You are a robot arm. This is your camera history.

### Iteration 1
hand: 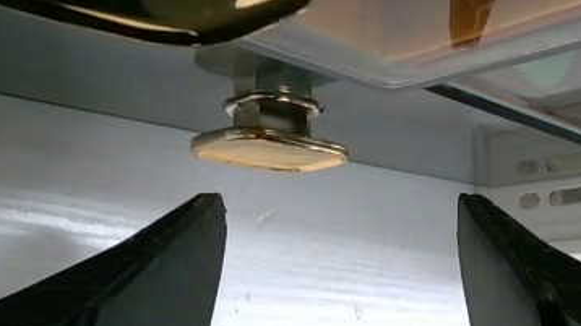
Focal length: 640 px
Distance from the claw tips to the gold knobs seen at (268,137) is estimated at 1 inch.

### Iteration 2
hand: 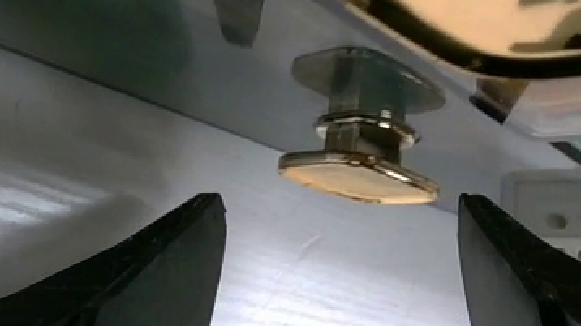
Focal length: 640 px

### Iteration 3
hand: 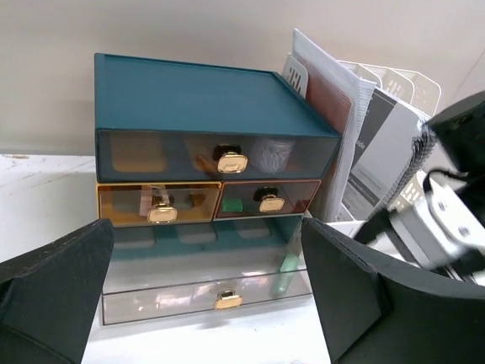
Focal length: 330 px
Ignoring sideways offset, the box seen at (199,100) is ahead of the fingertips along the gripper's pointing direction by 12 inches.

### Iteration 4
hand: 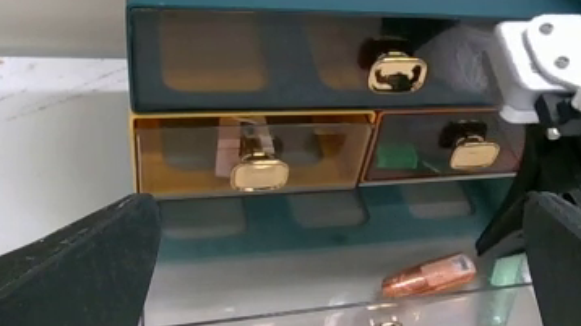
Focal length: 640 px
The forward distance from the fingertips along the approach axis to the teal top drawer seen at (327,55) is 8 inches.
